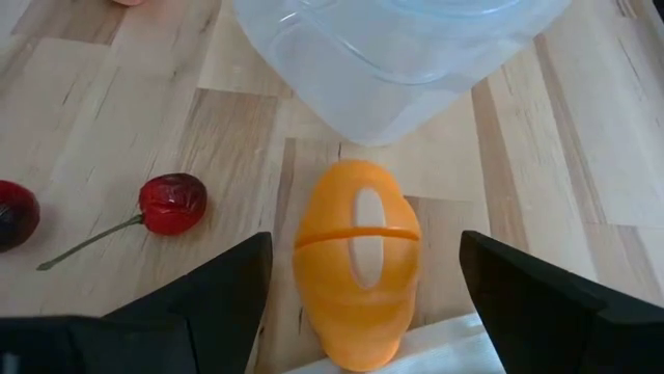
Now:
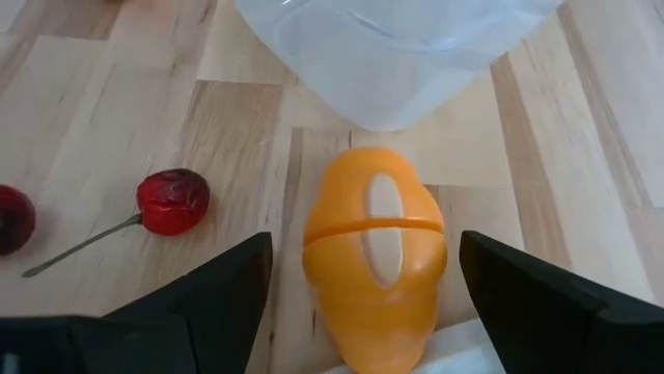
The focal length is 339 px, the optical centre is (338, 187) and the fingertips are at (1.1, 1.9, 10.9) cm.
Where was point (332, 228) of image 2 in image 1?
[322, 234]
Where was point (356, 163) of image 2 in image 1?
[345, 176]
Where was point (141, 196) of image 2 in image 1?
[143, 198]
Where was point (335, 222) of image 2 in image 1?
[325, 229]
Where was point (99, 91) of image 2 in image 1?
[102, 95]
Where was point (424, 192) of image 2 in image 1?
[405, 205]
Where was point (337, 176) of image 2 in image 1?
[327, 186]
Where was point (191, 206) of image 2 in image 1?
[190, 208]
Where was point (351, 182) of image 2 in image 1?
[339, 193]
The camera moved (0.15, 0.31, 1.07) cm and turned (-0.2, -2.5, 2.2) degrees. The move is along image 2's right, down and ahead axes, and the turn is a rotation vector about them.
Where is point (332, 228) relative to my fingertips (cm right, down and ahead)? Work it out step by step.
Same point in image 1: (322, 234)
Lens distortion: small
With the camera's turn undone = (322, 234) rotated by (0.2, 2.5, -2.2) degrees = (339, 233)
Shift in x = 339 - 332 = 7 px, too small to triangulate
Depth ≈ 9.2 cm
Right of the camera = (x - centre x) * depth / focal length = (332 - 338) * 9.2 / 339 = -0.2 cm
Down from the camera = (y - centre y) * depth / focal length = (228 - 187) * 9.2 / 339 = 1.1 cm
From the fingertips = (right, down, depth) - fingertips = (-0.2, 1.1, 9.2) - (1.1, 1.9, 10.9) = (-1.3, -0.8, -1.7) cm
Is that point where the fingertips would close? maybe
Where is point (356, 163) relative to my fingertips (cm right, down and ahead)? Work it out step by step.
Same point in image 1: (345, 176)
Lens distortion: small
With the camera's turn undone = (345, 176) rotated by (0.2, 2.5, -2.2) degrees = (359, 174)
Shift in y = 174 - 163 = 11 px
Pixels from centre = 174 - 187 = -13 px
Depth = (focal length * move down - pixels from centre * move ahead) / shift = (339 * 0.31 - (-13) * 1.07) / 11 = (105.09 - (-13.91)) / 11 = 119 / 11 = 10.8 cm
Right of the camera = (x - centre x) * depth / focal length = (356 - 338) * 10.8 / 339 = 0.6 cm
Down from the camera = (y - centre y) * depth / focal length = (163 - 187) * 10.8 / 339 = -0.8 cm
From the fingertips = (right, down, depth) - fingertips = (0.6, -0.8, 10.8) - (1.1, 1.9, 10.9) = (-0.5, -2.7, -0.1) cm
Is that point where the fingertips would close? no
